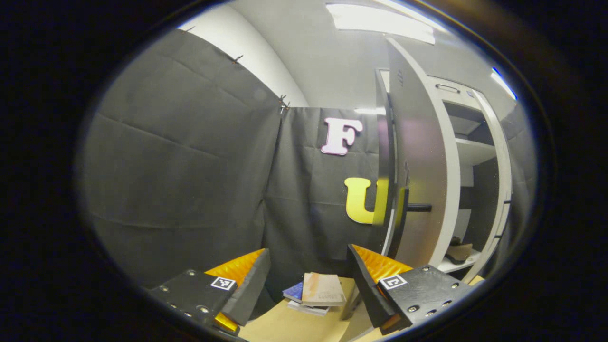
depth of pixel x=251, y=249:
33.6 inches
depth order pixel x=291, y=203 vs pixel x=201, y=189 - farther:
pixel x=291, y=203
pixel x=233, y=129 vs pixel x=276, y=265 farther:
pixel x=276, y=265
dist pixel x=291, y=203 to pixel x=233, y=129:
23.8 inches
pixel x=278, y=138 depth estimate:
40.1 inches
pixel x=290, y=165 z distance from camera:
38.2 inches
